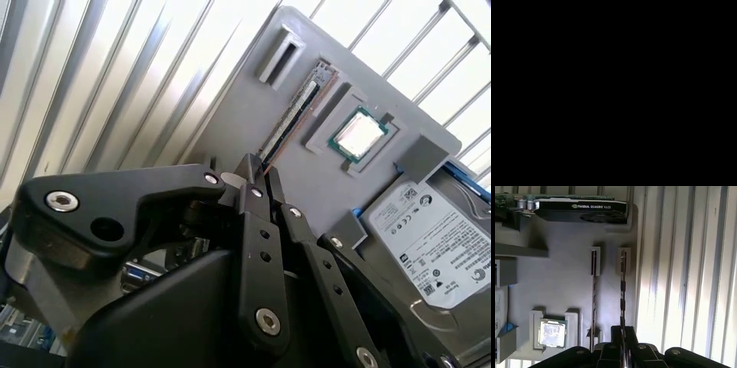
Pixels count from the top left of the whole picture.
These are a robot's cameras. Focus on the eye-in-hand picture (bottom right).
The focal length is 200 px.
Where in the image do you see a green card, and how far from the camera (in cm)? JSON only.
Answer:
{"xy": [574, 206], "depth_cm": 18.0}

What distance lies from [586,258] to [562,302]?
6.7cm

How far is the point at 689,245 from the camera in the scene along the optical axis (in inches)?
10.04

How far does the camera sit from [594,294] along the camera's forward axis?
257mm

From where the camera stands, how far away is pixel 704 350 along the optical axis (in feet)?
0.882

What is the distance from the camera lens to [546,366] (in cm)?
9.2

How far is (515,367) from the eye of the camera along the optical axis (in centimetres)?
27.8

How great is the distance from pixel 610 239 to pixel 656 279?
7.9 cm

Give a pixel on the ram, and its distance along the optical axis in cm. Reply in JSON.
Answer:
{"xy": [593, 299], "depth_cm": 25.7}

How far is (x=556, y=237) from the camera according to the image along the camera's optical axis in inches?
10.00

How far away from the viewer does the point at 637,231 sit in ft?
0.827

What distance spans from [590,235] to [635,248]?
0.060m

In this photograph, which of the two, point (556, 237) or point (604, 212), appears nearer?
point (604, 212)

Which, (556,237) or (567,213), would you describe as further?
(556,237)

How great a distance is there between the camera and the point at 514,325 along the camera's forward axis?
267 millimetres

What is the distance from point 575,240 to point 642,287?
0.354ft

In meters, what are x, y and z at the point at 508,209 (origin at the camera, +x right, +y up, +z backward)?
(-0.118, 0.075, -0.210)

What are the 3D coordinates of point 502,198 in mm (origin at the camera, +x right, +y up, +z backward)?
(-110, 76, -183)

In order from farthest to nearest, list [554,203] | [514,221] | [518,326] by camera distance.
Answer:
1. [518,326]
2. [514,221]
3. [554,203]
